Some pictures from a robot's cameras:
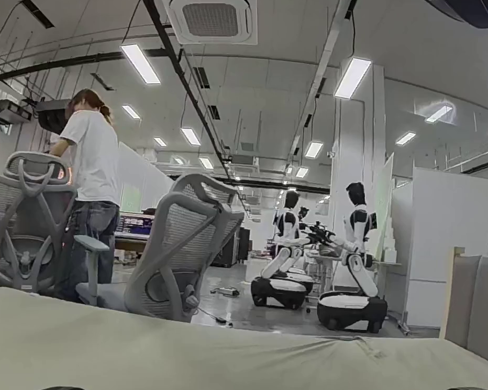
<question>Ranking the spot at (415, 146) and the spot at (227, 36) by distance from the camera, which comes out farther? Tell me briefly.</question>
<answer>Looks like the spot at (415, 146).</answer>
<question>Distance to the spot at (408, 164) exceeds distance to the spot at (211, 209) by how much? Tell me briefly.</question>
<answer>I'd say 5.59 meters.</answer>
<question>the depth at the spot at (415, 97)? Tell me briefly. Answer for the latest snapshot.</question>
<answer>Roughly 6.30 meters from the viewpoint.</answer>
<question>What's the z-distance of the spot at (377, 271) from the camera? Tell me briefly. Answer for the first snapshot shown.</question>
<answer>3.23 meters.</answer>
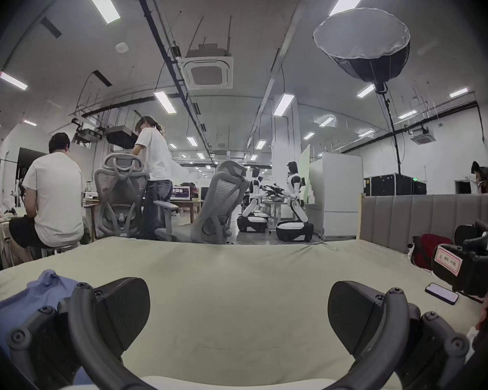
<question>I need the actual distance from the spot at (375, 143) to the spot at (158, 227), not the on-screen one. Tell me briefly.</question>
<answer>I'd say 8.35 meters.</answer>
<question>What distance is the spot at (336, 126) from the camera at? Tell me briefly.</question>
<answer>The spot at (336, 126) sits about 6.59 meters away.</answer>
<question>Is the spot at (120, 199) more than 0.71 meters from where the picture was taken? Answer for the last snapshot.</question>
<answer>yes</answer>
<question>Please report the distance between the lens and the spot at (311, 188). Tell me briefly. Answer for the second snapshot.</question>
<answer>The depth is 3.65 meters.</answer>
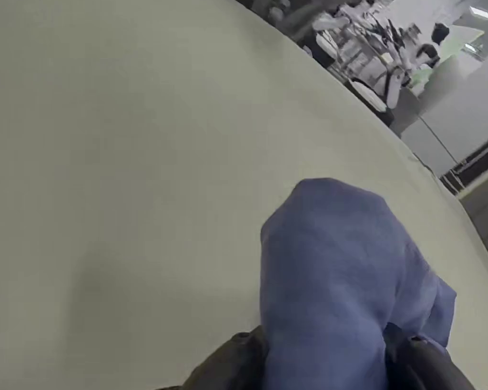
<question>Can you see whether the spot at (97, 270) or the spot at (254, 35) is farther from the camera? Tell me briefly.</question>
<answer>The spot at (254, 35) sits farther back.</answer>
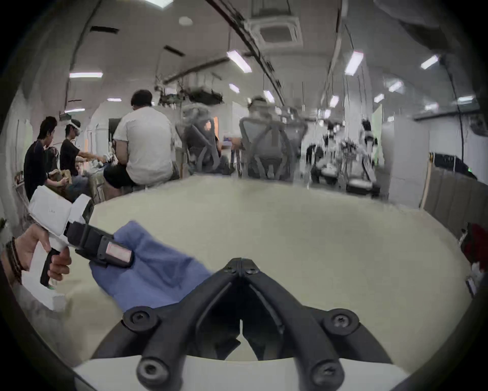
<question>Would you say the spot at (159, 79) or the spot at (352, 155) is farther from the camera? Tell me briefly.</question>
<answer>I think the spot at (159, 79).</answer>
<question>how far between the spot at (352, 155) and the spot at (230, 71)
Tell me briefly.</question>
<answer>6.31 meters or so.</answer>
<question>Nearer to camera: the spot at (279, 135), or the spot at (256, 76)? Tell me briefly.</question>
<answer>The spot at (279, 135) sits closer.</answer>
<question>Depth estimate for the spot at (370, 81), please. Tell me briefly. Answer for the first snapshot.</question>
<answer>Close to 6.00 meters.</answer>
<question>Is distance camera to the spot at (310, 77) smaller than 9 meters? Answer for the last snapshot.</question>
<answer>yes</answer>
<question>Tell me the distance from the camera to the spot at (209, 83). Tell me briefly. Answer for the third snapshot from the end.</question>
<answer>Maybe 2.93 meters.</answer>
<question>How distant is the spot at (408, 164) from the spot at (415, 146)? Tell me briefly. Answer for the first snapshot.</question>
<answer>Around 0.49 meters, point to point.</answer>
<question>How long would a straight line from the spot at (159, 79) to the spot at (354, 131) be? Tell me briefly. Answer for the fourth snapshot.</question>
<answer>I get 8.43 meters.</answer>
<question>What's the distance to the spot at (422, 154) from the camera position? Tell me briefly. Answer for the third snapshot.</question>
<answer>It's 2.96 meters away.</answer>
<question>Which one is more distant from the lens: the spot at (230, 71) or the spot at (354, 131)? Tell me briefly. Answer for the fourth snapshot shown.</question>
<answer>That would be the spot at (230, 71).</answer>
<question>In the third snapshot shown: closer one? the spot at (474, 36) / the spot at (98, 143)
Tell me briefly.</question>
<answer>The spot at (98, 143) is in front.</answer>
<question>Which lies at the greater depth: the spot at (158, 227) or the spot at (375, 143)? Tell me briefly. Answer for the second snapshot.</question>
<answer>The spot at (375, 143) is the farther one.</answer>
